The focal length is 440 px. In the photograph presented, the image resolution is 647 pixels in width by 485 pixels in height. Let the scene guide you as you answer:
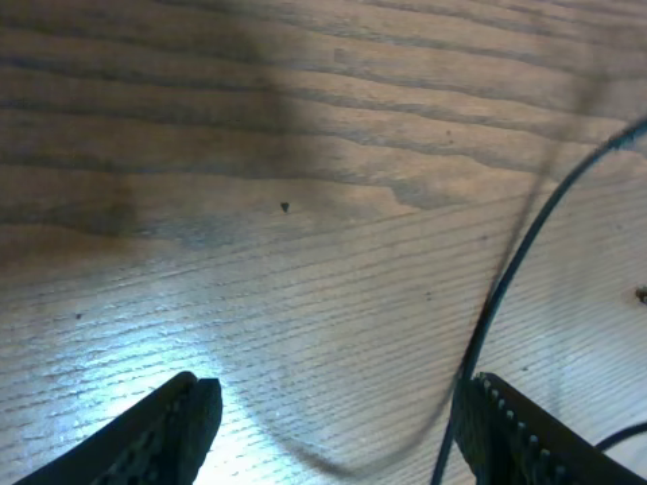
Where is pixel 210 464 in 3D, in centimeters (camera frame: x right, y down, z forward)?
(-3.7, 7.4, 14.6)

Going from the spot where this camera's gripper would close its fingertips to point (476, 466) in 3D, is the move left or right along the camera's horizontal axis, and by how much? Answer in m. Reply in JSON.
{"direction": "right", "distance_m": 0.029}

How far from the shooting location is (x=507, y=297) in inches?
8.09

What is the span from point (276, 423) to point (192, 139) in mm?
101

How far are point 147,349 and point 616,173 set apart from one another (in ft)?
0.82

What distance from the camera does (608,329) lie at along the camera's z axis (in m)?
0.25

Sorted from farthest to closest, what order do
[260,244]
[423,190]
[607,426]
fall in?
[607,426]
[423,190]
[260,244]

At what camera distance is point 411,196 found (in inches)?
6.74

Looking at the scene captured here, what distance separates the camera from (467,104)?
0.18 meters

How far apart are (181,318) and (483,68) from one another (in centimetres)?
15.3

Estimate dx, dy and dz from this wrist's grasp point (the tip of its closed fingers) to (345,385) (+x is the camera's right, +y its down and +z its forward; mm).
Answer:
(7, 21, 73)

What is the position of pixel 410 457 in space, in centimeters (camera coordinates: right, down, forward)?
(3.8, 9.4, 18.9)

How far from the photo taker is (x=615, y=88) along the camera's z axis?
8.86 inches

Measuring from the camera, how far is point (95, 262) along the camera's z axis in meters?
0.12

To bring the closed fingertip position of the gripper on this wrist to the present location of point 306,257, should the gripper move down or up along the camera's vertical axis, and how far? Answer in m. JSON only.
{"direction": "up", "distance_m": 0.028}

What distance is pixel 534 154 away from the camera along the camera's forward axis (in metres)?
0.20

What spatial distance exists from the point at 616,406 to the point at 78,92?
32.5 centimetres

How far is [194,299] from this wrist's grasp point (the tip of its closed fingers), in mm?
61

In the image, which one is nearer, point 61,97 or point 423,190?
point 61,97

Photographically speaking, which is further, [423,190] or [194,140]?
[423,190]

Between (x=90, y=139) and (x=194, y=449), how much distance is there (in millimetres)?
84

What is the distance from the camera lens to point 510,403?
7.8 cm

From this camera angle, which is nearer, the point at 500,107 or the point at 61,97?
the point at 61,97

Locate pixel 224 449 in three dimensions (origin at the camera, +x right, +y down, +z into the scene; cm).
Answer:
(-3.3, 7.0, 14.8)

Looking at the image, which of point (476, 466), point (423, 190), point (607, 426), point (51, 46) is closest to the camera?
point (476, 466)

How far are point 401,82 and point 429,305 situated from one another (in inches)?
3.53

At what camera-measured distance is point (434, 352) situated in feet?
0.62
